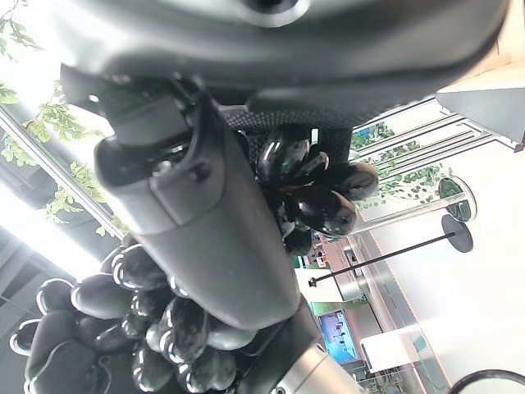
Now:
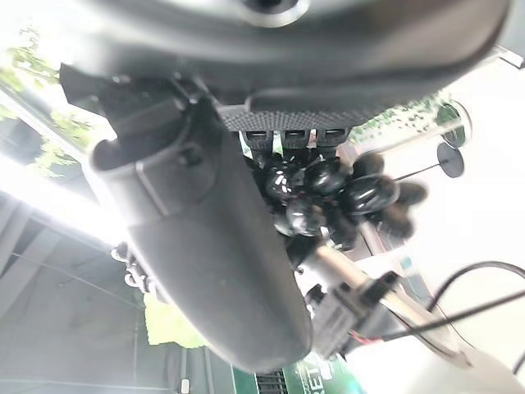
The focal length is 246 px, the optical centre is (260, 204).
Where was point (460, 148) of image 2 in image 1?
[466, 222]
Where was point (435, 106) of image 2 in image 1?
[436, 179]
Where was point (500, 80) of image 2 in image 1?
[499, 161]
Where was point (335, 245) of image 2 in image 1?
moved
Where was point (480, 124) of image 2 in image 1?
[483, 200]
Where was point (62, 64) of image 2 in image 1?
on the gripper
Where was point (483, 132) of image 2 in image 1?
[487, 208]
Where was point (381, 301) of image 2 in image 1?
out of view
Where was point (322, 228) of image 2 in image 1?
moved
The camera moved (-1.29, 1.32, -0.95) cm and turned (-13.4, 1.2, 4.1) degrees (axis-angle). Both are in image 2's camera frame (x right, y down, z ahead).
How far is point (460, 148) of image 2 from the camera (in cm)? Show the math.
Match in image 1: (466, 222)
Lens distortion: small
Without the rotation = (466, 222) rotated by (13.4, -1.2, -4.1) degrees = (460, 150)
Shift in y = 150 - 148 = 2 px, too small to triangulate
Estimated depth ≈ 148.9 cm
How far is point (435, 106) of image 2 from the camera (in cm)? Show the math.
Match in image 1: (436, 179)
Lens distortion: small
Without the rotation = (436, 179) rotated by (13.4, -1.2, -4.1) degrees = (434, 106)
Shift in x = 434 - 435 = -1 px, too small to triangulate
Estimated depth ≈ 162.0 cm
